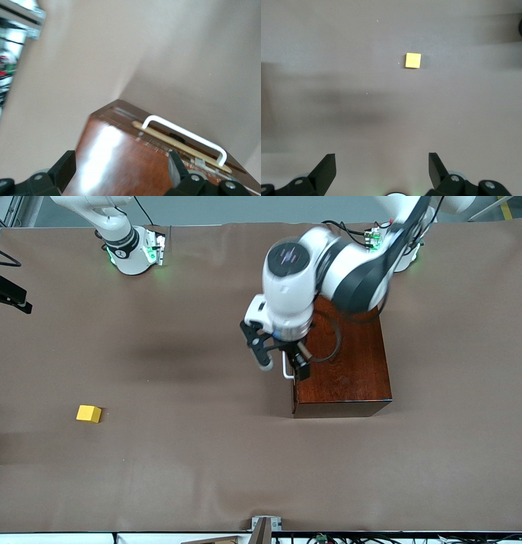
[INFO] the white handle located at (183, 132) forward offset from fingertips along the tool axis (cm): 13.4
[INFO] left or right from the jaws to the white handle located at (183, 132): right
